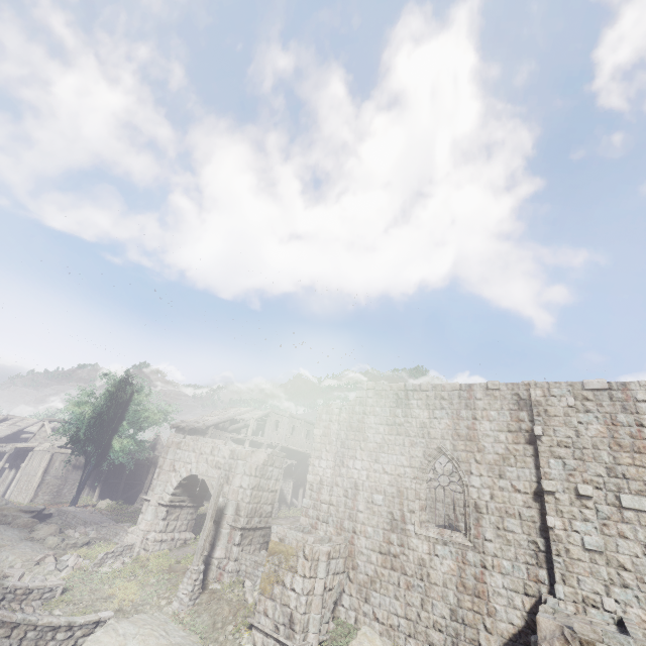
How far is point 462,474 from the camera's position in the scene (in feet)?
41.5

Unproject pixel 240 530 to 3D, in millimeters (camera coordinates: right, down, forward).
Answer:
(-4073, 10270, 15992)

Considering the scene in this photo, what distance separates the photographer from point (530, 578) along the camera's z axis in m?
10.4

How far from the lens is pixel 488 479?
12.1m

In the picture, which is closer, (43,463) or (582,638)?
(582,638)

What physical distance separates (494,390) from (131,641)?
629 inches

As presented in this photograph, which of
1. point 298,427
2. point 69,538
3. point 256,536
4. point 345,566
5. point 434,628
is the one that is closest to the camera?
point 434,628

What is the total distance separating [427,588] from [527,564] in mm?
3530

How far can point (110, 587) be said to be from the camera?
1452cm

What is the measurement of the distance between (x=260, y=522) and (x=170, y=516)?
579cm

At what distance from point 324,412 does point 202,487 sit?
405 inches

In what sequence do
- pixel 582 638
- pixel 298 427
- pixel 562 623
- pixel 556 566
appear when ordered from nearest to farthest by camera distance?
pixel 582 638 < pixel 562 623 < pixel 556 566 < pixel 298 427

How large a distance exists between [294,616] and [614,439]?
1238 cm

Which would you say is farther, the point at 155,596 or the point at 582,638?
the point at 155,596

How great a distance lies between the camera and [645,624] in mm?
8781

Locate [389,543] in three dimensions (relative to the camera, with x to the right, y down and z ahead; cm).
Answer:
(265, 884, 1295)

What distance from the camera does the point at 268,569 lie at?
484 inches

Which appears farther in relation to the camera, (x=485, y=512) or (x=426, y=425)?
(x=426, y=425)

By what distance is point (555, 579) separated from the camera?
983 cm

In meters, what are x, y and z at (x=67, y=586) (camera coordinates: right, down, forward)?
(-11.37, 11.73, 14.35)

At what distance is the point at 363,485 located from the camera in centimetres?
1446

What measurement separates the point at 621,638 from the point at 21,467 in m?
49.7

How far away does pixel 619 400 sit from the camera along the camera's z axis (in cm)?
1121
